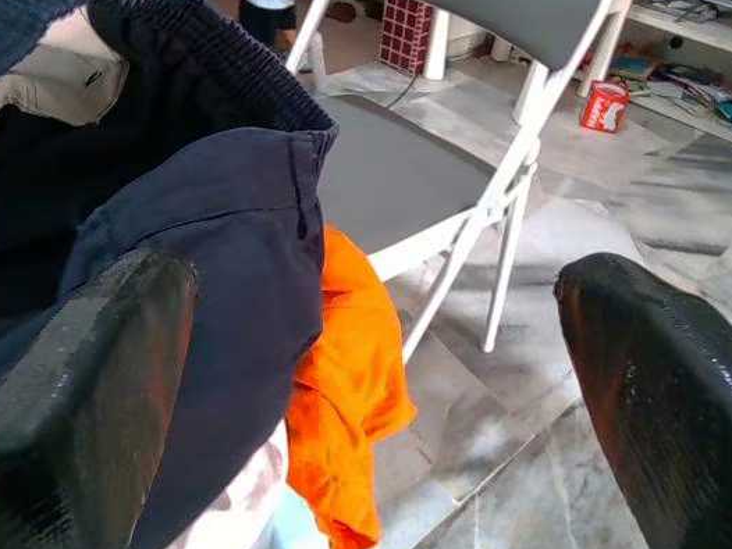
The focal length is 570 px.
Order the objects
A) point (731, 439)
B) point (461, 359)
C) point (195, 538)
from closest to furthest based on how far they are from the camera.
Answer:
point (731, 439) → point (195, 538) → point (461, 359)

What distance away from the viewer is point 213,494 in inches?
7.98

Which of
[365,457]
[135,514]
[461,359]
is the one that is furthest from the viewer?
[461,359]

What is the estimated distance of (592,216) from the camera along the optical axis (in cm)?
149.4

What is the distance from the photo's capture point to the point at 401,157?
31.70 inches

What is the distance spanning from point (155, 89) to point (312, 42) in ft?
2.466

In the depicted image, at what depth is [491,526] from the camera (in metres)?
0.846

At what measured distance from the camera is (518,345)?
3.672ft

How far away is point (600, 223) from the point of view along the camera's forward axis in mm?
1470

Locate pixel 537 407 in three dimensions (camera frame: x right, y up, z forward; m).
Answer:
(0.308, -0.239, 1.014)

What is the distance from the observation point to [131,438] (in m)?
0.075

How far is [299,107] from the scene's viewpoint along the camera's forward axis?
24.8 cm

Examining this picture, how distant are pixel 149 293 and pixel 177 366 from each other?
21mm

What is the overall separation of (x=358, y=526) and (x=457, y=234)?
19.54 inches

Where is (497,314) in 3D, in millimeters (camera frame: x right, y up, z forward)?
(233, -72, 1004)

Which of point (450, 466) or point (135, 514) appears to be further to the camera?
point (450, 466)

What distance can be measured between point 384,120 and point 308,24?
193mm

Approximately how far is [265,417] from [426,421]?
2.587 ft

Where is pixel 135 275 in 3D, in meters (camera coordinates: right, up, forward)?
(-0.033, 0.000, 0.082)

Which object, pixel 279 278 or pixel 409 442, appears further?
pixel 409 442

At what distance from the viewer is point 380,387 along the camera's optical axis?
0.323m

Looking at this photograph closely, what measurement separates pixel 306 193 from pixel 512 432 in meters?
0.847
